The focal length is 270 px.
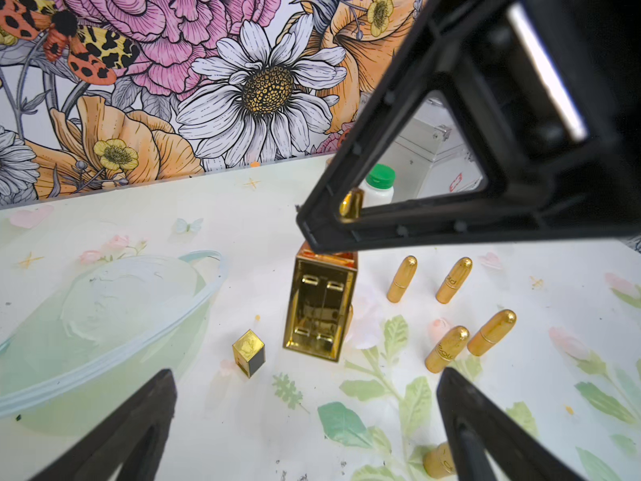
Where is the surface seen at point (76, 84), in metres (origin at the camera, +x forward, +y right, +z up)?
(0.372, -0.354, 0.212)

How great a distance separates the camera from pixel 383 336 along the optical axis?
1.091 ft

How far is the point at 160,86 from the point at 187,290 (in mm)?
317

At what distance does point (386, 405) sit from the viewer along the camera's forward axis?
28.1cm

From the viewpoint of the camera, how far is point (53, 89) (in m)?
0.364

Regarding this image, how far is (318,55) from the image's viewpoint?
1.660 feet

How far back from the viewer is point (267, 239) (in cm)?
41.9

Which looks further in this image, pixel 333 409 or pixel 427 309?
pixel 427 309

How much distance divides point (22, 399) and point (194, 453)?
0.168 m

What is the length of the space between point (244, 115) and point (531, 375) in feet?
1.878

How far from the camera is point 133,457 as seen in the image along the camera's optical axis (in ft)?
0.254

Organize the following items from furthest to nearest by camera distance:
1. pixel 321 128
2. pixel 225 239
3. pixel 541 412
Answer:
pixel 321 128 → pixel 225 239 → pixel 541 412

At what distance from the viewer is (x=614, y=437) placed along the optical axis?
29.2cm

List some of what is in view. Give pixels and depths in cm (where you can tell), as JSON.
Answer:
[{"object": "lipstick", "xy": [320, 308]}, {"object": "table", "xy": [38, 451], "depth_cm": 22.0}]

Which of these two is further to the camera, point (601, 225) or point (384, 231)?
point (384, 231)

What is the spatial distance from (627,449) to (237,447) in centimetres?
37.9

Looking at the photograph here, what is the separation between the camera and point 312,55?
501 mm

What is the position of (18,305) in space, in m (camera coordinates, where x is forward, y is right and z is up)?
(0.297, -0.346, -0.070)
